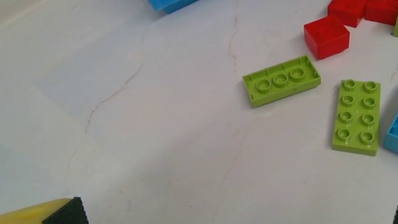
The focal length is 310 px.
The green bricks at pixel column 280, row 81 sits 19.8 centimeters from the gripper's fingertips.
